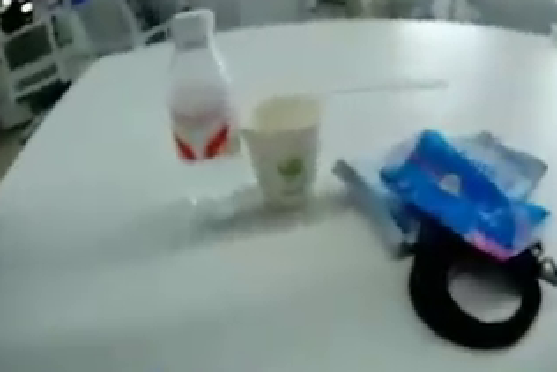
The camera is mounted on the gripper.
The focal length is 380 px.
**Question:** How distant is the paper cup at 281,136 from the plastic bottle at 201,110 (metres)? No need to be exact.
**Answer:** Around 0.06 m

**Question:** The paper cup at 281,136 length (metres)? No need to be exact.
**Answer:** Around 0.10 m

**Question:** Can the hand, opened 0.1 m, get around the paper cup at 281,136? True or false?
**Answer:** True

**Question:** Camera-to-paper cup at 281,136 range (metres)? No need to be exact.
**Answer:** Around 0.28 m

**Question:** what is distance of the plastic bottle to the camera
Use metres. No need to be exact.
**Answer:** Around 0.25 m

